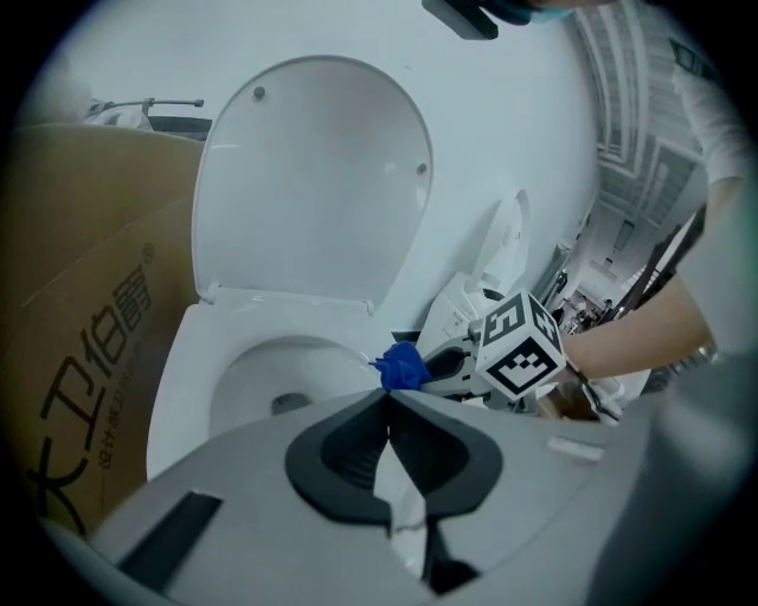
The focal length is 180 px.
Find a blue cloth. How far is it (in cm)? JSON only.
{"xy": [403, 367], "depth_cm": 23.4}
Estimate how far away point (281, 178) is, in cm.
20.1
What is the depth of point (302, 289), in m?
0.31
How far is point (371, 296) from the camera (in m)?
0.39
